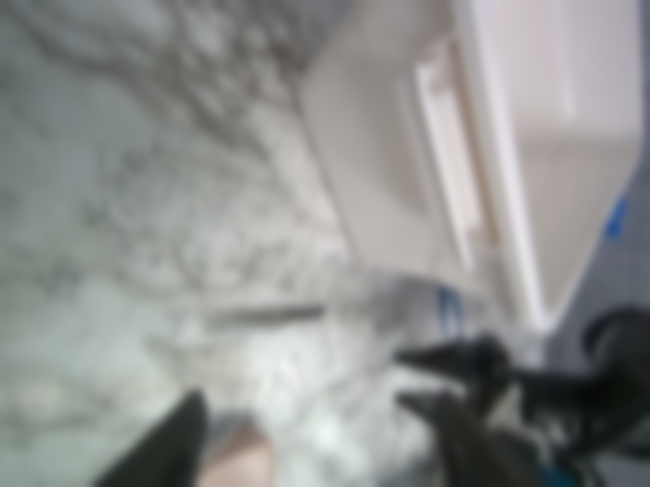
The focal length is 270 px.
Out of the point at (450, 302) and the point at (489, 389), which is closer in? The point at (489, 389)
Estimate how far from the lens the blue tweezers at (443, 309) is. 15.8in
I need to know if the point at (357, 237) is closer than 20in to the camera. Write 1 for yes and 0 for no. 1
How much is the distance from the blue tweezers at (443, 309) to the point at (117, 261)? 15.4in
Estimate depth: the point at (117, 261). 7.2in
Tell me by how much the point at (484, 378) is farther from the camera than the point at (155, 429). 6.6in
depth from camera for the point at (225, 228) 8.8in
